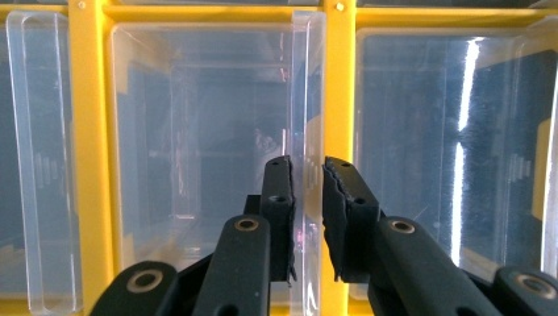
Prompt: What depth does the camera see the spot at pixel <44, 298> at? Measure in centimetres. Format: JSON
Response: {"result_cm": 11.0}

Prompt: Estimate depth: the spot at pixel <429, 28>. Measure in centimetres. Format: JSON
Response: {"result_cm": 11.4}

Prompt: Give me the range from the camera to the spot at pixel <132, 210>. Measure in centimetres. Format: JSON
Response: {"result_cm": 13.0}

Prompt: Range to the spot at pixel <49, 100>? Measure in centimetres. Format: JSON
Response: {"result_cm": 10.6}

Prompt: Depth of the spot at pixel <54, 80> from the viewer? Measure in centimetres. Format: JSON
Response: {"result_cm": 10.6}

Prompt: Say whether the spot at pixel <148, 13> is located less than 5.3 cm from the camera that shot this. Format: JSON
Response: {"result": false}

